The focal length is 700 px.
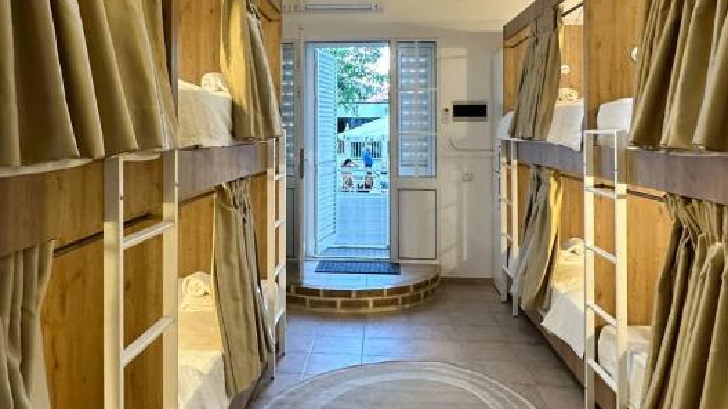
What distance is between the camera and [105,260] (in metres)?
1.47

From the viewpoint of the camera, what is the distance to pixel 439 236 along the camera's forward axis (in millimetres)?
6266

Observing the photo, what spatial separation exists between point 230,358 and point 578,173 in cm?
200

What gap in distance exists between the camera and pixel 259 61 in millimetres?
3192

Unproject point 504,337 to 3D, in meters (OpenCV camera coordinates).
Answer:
(0.86, 0.84, 4.69)

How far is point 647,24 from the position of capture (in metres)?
2.65

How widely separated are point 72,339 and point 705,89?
1858mm

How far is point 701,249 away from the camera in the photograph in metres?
2.41

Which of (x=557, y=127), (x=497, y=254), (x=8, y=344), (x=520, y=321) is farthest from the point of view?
(x=497, y=254)

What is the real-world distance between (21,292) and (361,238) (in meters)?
5.66

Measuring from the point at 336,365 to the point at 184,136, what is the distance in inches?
86.2

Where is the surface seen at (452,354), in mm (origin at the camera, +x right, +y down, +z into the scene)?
(494, 881, 4306)

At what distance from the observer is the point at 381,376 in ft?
12.6

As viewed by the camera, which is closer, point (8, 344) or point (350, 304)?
point (8, 344)

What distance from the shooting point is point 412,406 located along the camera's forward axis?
11.3 feet

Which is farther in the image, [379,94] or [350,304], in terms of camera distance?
[379,94]

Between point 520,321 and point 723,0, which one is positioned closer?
point 723,0

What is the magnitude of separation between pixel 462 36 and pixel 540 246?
7.81ft

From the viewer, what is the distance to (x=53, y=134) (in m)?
1.03

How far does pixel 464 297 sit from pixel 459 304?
0.81 feet

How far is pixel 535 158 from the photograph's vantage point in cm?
457

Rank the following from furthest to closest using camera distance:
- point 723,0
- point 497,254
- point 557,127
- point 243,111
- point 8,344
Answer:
1. point 497,254
2. point 557,127
3. point 243,111
4. point 723,0
5. point 8,344

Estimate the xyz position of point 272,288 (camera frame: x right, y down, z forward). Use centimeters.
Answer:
(-51, 46, 385)
